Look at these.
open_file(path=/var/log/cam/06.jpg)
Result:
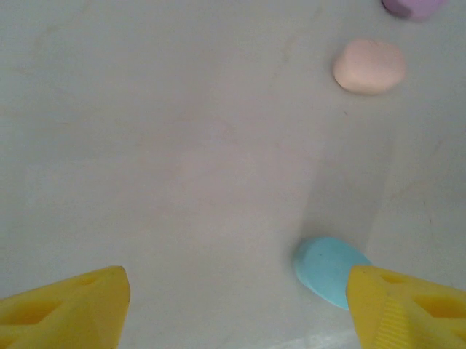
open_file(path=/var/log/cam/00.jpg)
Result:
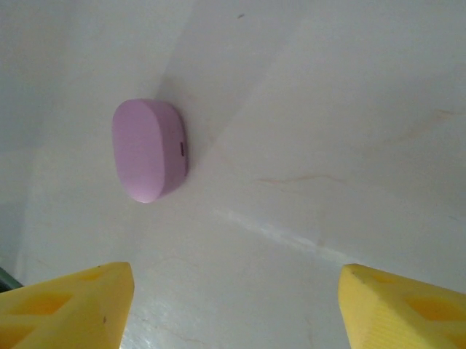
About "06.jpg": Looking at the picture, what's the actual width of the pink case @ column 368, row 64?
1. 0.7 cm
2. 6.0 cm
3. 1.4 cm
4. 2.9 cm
2
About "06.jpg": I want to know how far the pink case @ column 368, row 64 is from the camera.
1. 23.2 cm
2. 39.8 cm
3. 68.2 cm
1
